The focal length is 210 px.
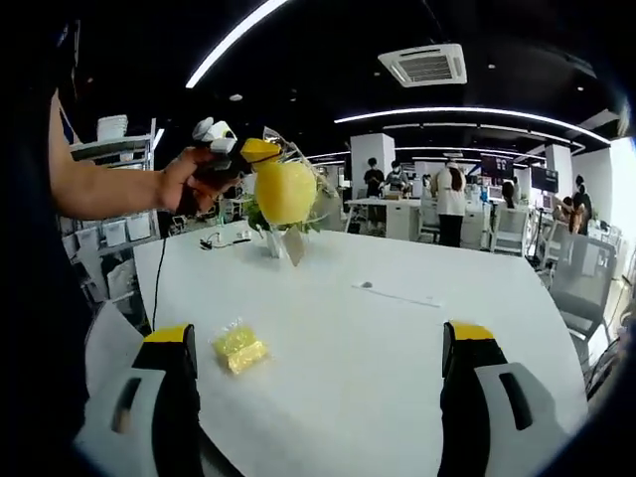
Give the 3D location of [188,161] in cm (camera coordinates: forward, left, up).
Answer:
(25.4, 19.5, 10.9)

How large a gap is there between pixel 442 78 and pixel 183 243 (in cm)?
318.3

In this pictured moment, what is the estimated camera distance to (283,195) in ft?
0.727

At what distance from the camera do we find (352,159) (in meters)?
6.073

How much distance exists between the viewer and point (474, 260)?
0.745m

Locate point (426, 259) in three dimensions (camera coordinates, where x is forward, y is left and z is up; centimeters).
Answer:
(82.2, -46.5, -11.0)

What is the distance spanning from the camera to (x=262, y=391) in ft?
0.913

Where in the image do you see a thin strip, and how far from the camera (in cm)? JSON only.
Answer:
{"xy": [397, 295], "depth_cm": 57.5}

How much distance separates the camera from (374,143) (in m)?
5.611

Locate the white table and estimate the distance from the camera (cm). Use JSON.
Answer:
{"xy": [378, 378], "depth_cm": 30.0}

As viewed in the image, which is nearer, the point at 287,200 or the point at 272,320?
the point at 287,200

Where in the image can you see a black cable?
(214, 241)

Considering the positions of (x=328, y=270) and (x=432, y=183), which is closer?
(x=328, y=270)

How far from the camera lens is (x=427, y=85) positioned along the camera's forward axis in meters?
2.421

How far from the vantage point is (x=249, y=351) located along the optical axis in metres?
0.341

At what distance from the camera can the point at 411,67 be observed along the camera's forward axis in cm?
161.6

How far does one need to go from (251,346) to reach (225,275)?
0.485 m

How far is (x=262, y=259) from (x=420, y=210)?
294.7 centimetres

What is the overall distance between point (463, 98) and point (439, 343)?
163.05 inches

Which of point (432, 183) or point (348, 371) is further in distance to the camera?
point (432, 183)
